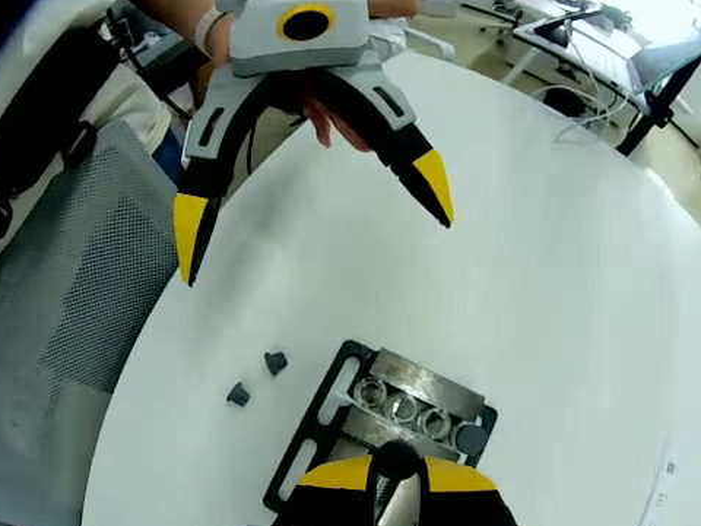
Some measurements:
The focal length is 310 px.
What's the as-the-crow-flies distance from the spot at column 341, row 300 to the dark rubber stopper at column 396, row 453 (inches)? Answer in a sentence.
Answer:
The spot at column 341, row 300 and the dark rubber stopper at column 396, row 453 are 6.1 inches apart.
Need depth of the spot at column 149, row 164 from the camera. Use inches. Answer in a sentence.
Answer:
The distance between the lens and the spot at column 149, row 164 is 9.5 inches.
Depth to the dark rubber stopper at column 396, row 453, please. Use inches. Answer in a sentence.
Answer:
Looking through the camera, the dark rubber stopper at column 396, row 453 is about 4.3 inches away.
Is the spot at column 286, row 436 nearer the camera than the spot at column 219, row 314, or is it the reverse? Answer in a sentence.
Answer:
Of the spot at column 286, row 436 and the spot at column 219, row 314, the shallower in depth is the spot at column 286, row 436.
Determine the distance from the spot at column 149, row 164 to the spot at column 219, row 314. Use inches. Answer in a sentence.
Answer:
The distance from the spot at column 149, row 164 to the spot at column 219, row 314 is 6.4 inches.
For this image, determine the depth of the spot at column 624, row 347. Use inches. Answer in a sentence.
Answer:
Along the camera's viewing axis, the spot at column 624, row 347 is 8.8 inches out.
How far does the spot at column 586, row 224 lie from the point of view of this shot (inches)? Answer in a sentence.
Answer:
The range from the camera to the spot at column 586, row 224 is 11.6 inches.
Depth of the spot at column 247, row 517 from the viewer (inches)? Answer in a sentence.
Answer:
The distance from the camera to the spot at column 247, row 517 is 6.8 inches.
